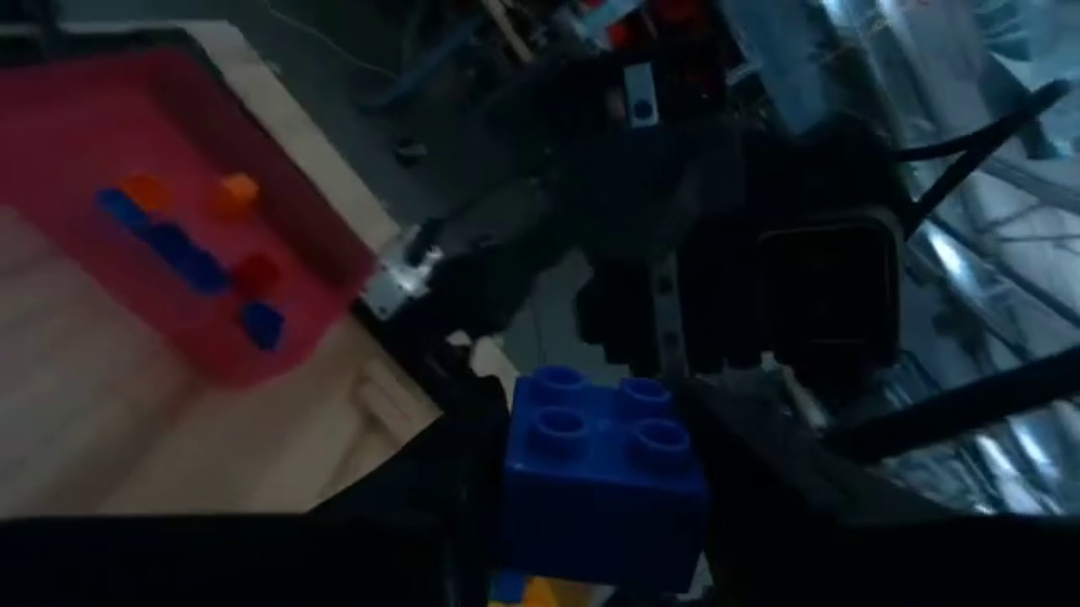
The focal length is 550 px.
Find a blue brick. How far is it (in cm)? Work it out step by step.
Pixel: (604, 491)
Endpoints: (504, 465), (708, 493)
Apparent span = √((708 − 504)² + (493 − 465)²) = 206 px
True span ≈ 2.9 cm
Depth = focal length × true span ÷ apparent span = 550 × 2.9 ÷ 206 = 7.7 cm
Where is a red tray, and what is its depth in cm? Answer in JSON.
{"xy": [118, 117], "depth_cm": 45.6}
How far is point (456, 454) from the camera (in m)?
0.071
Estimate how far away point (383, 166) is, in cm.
243.0
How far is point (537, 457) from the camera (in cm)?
8.1
